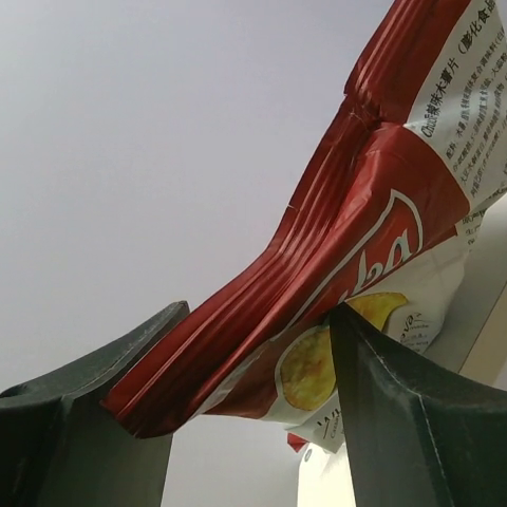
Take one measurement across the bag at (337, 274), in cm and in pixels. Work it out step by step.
Actual span: about 14.4 cm
Opposite edges: (235, 415), (506, 43)
Apparent span = sqrt((506 - 235)^2 + (415 - 43)^2) = 460 px
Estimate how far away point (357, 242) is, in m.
0.108
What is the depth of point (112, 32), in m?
0.407
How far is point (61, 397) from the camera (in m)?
0.065
